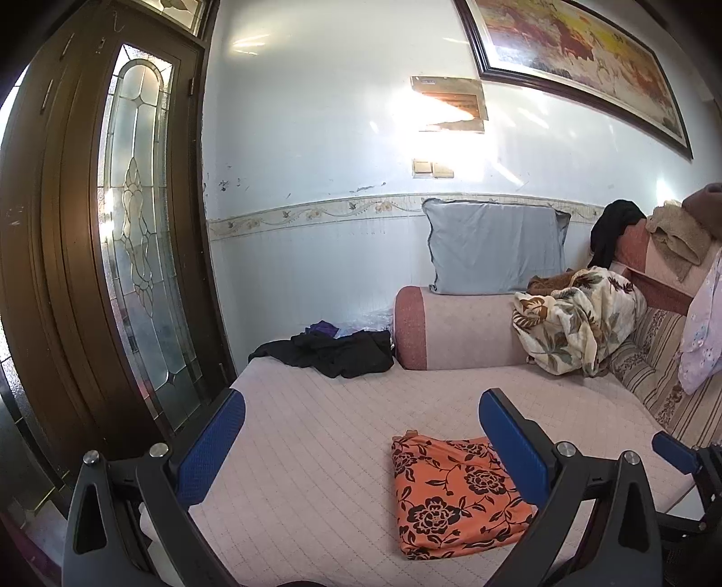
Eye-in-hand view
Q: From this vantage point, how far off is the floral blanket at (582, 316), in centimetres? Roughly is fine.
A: Around 67 centimetres.
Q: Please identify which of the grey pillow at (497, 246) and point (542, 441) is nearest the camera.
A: Point (542, 441).
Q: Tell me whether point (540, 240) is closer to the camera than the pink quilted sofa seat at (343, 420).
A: No.
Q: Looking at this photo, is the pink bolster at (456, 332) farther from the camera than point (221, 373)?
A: No.
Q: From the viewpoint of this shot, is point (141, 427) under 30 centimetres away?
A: No.
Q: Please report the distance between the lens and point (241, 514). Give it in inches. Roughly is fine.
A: Around 15 inches.
